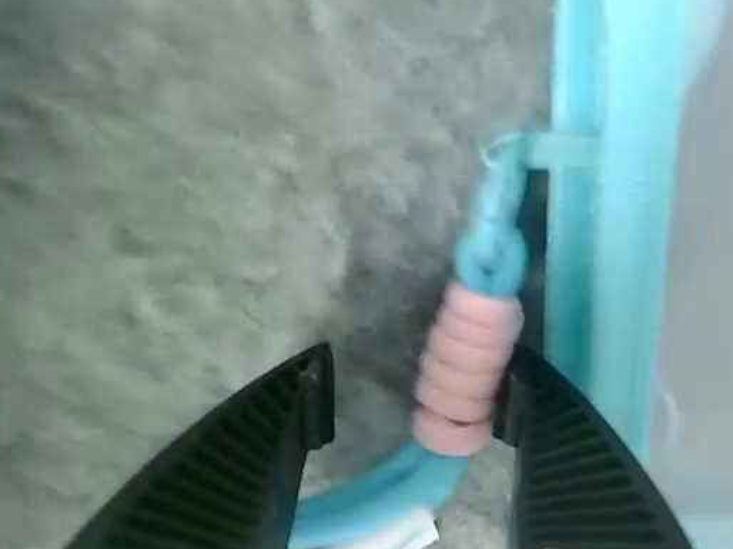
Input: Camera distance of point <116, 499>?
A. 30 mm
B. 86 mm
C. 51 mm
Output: B
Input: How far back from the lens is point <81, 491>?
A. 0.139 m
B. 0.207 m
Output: A
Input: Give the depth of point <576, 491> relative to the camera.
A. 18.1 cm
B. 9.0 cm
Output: B
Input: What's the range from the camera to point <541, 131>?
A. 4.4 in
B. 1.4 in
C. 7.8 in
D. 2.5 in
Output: A
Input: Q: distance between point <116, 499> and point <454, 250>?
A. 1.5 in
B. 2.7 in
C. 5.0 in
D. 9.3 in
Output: B
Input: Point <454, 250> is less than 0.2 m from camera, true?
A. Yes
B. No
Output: A
